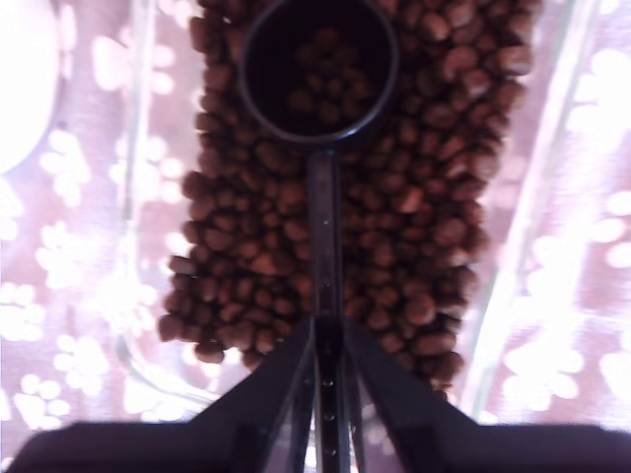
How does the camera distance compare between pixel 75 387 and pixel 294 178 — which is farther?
pixel 75 387

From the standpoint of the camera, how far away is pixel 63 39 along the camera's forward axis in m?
0.194

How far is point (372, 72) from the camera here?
135 mm

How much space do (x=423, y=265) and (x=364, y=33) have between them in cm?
7.2

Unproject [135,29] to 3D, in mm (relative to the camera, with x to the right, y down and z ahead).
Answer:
(-77, -87, 186)

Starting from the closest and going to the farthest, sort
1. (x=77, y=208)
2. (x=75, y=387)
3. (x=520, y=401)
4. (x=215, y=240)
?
(x=215, y=240) < (x=520, y=401) < (x=77, y=208) < (x=75, y=387)

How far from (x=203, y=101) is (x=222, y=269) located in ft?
0.189

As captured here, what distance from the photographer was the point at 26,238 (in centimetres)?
21.9

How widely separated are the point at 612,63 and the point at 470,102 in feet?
0.218

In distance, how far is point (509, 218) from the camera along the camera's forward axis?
17.3 cm

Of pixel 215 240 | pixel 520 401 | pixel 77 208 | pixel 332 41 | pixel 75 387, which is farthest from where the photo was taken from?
pixel 75 387

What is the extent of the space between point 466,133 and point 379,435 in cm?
9.1

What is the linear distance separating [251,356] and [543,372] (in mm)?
119

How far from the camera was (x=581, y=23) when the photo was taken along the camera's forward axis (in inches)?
6.13

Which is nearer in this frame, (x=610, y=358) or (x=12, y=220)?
(x=610, y=358)

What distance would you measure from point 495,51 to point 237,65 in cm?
7.9

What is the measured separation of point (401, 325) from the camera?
14.0cm

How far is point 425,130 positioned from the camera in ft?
0.456

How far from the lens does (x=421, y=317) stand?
0.135 meters

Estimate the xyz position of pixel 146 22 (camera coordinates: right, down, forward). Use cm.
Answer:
(-7.3, -8.9, 18.5)

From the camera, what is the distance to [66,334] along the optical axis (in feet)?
0.734

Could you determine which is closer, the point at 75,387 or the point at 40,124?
the point at 40,124

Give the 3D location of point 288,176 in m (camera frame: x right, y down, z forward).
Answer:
(-0.012, -0.021, 0.154)
